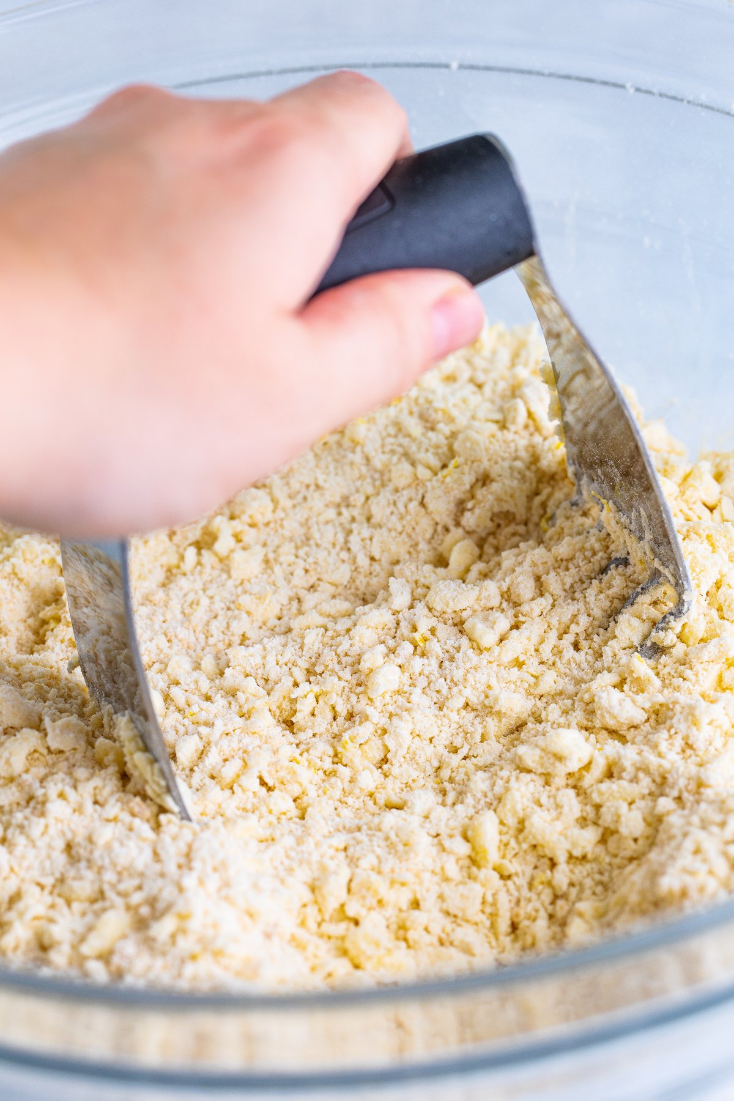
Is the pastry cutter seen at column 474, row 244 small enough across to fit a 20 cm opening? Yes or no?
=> Yes.
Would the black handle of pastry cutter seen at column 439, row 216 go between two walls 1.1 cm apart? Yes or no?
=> No.
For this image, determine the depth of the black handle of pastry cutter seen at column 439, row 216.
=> 23.6 cm.
